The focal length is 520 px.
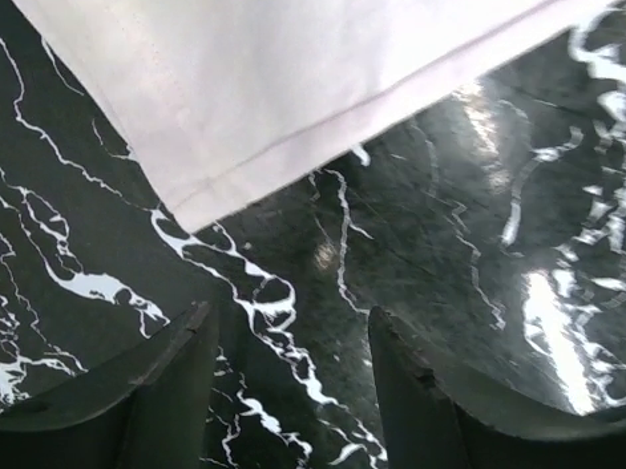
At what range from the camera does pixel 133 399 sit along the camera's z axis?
0.257 feet

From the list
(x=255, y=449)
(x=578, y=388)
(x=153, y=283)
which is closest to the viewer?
(x=153, y=283)

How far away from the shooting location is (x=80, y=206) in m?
0.204

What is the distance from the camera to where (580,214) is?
0.205 m

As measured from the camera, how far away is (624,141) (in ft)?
0.625

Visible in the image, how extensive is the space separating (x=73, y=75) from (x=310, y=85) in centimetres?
8.3

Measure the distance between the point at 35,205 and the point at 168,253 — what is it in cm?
5.5

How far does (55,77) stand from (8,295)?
10.6 cm

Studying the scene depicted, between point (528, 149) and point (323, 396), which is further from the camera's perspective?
point (323, 396)

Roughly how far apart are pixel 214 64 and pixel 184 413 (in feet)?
0.379

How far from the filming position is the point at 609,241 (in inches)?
8.32

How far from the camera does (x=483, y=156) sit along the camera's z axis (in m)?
0.193

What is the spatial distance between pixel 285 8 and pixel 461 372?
125 mm

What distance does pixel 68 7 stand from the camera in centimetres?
16.6

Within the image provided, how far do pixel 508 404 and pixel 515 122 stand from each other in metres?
0.133

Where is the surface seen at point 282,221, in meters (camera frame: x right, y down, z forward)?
(-0.012, -0.005, 0.207)

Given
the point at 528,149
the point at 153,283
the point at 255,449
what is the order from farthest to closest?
the point at 255,449, the point at 153,283, the point at 528,149

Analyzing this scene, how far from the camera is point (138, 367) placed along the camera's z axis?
0.306 ft

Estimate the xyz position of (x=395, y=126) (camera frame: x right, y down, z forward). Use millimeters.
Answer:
(29, -39, 188)

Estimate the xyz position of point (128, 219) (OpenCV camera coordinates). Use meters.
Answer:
(-0.075, -0.006, 0.207)

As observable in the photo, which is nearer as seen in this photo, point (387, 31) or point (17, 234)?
point (387, 31)

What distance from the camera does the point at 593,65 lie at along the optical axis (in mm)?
177

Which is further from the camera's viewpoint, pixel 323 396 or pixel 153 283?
pixel 323 396
